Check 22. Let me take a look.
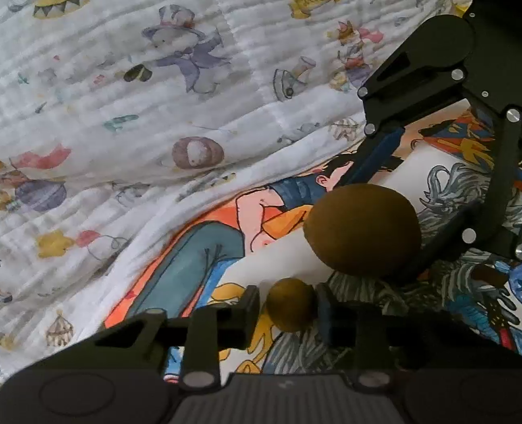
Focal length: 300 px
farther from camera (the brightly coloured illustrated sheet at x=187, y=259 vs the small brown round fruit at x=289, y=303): The brightly coloured illustrated sheet.
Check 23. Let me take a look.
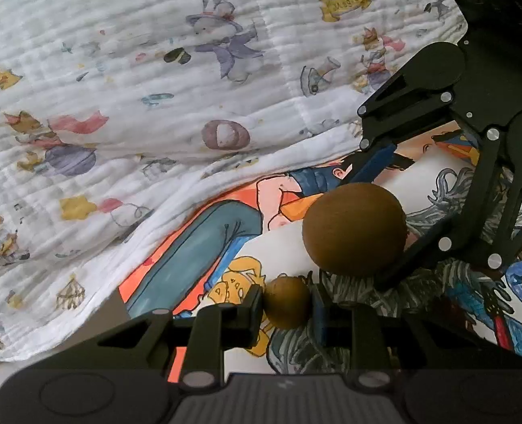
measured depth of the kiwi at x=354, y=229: 154 mm.
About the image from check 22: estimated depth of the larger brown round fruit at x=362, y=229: 139 mm.
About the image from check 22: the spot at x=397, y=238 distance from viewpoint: 136 mm.
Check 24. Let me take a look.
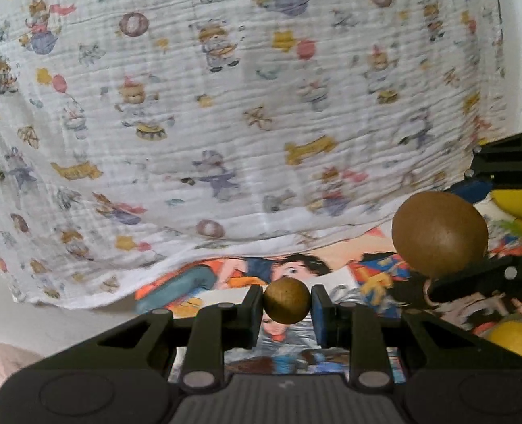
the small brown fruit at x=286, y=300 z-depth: 147 mm.
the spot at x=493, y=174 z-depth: 156 mm.
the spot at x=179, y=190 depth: 380 mm.
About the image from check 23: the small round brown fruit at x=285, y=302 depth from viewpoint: 148 mm.
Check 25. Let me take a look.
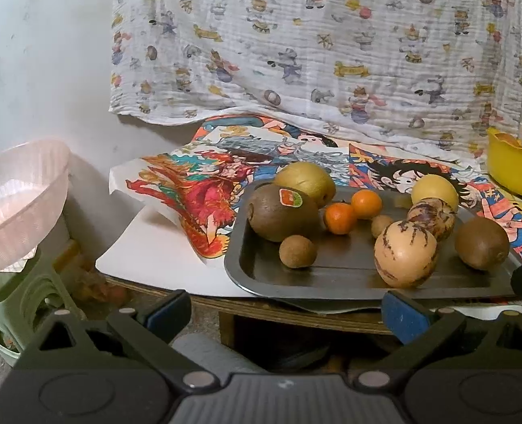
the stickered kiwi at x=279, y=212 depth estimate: 248 mm.
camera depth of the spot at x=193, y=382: 57 mm.
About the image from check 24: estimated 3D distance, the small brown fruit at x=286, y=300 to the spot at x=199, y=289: 260 mm.
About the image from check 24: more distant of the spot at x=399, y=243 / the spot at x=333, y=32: The spot at x=333, y=32.
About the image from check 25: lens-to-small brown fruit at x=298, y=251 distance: 227 mm.
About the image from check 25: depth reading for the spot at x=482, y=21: 404 mm.
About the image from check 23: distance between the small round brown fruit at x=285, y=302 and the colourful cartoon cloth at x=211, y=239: 85 mm.
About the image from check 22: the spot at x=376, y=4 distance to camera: 245 mm.
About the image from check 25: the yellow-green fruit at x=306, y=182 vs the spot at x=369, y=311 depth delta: 86 mm.
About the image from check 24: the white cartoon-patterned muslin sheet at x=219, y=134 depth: 354 mm.
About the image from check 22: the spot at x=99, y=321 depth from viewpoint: 191 mm.
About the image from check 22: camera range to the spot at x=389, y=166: 240 mm.
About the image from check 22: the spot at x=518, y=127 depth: 95 mm.
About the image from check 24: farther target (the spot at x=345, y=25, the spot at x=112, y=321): The spot at x=112, y=321.
